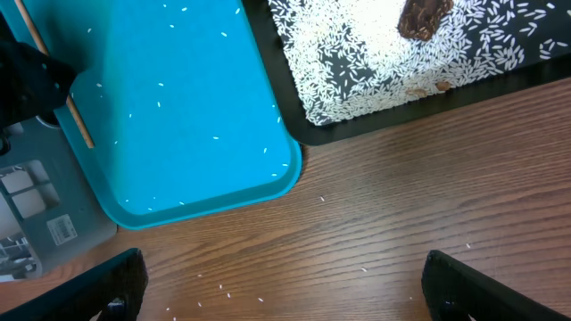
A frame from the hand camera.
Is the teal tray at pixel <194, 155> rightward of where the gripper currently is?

No.

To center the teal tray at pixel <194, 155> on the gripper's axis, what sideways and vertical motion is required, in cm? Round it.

11 centimeters left / 7 centimeters down.

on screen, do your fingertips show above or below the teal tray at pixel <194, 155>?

Below.

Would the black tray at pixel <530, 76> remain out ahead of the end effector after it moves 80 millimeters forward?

Yes.

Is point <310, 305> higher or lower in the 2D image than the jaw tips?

Lower.

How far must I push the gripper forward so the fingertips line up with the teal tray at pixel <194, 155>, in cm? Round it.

24 centimeters.

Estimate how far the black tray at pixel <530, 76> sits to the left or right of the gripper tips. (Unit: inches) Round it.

7 inches right.

